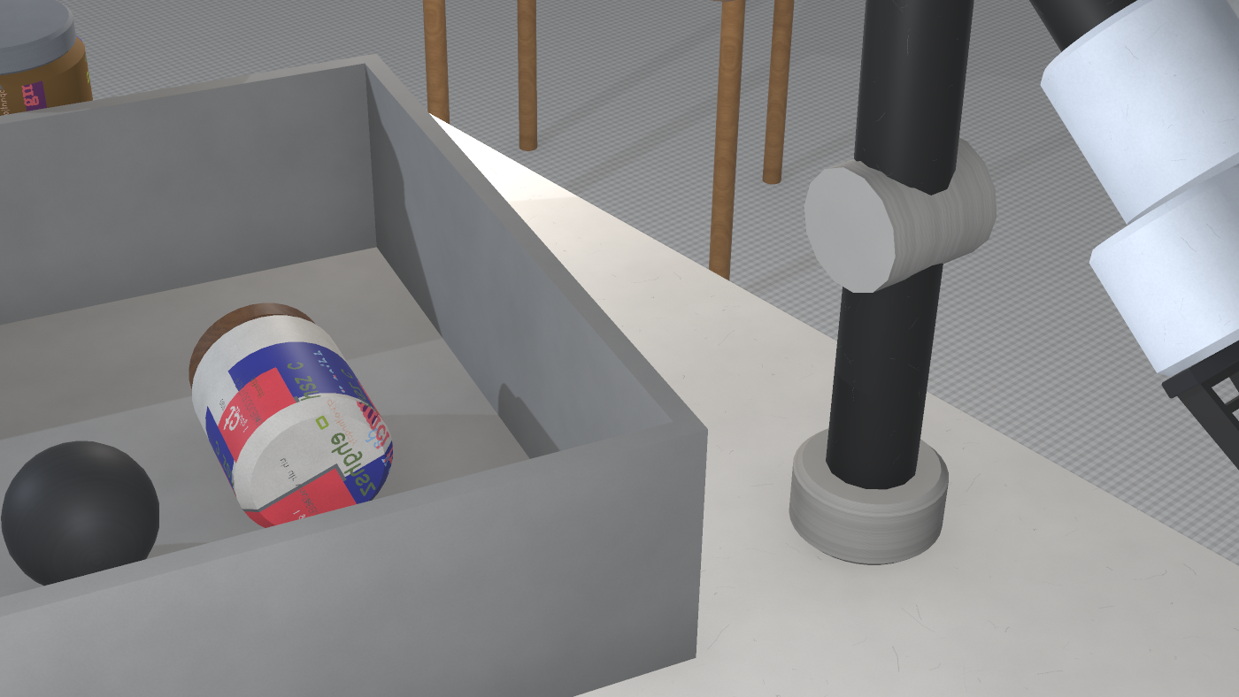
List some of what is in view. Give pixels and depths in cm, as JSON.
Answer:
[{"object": "ball", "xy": [79, 512], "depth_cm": 75.6}]

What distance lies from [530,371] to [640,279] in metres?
0.20

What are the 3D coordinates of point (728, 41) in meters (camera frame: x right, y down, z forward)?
(0.131, -0.369, 2.156)

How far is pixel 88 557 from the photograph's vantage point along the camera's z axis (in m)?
0.76

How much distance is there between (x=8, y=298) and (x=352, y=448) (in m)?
0.28

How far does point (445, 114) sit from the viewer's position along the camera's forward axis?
7.608ft

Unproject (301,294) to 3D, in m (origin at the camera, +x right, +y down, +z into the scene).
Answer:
(-0.179, -0.030, 1.014)

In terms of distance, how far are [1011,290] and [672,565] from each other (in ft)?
5.80

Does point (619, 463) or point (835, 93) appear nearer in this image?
point (619, 463)

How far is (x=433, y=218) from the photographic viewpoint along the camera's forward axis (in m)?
0.94

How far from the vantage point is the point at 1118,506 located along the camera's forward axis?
0.87m

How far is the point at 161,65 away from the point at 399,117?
216.2 cm

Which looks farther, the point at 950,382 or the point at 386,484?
the point at 950,382

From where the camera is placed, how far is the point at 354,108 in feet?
3.31

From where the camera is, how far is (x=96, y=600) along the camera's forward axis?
0.62 metres

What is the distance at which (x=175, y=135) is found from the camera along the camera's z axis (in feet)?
3.19

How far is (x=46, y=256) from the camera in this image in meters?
0.97

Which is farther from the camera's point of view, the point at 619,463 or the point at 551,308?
the point at 551,308
